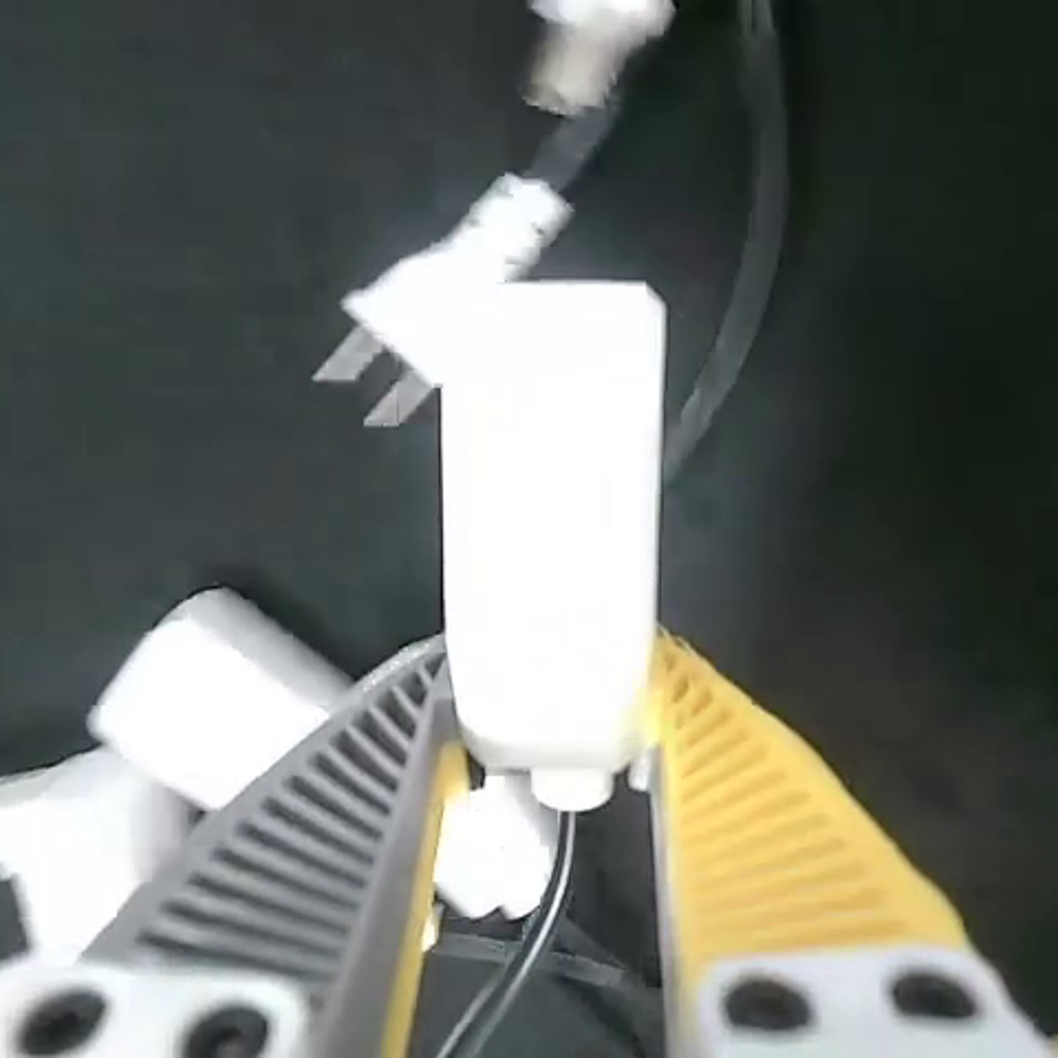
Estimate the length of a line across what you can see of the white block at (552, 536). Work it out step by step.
Actual size ~ 5.7 cm
Endpoints: (552, 283), (552, 772)
Size in the image = 772 - 283 = 489 px
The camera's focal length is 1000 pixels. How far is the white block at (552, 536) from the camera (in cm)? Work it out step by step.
Depth = focal length * actual size / size in the image = 1000 * 5.7 / 489 = 11.7 cm
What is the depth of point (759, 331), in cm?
19.0
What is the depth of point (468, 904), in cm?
21.0
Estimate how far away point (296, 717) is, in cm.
20.3
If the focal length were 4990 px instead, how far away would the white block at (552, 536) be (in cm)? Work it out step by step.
Depth = focal length * actual size / size in the image = 4990 * 5.7 / 489 = 58.2 cm
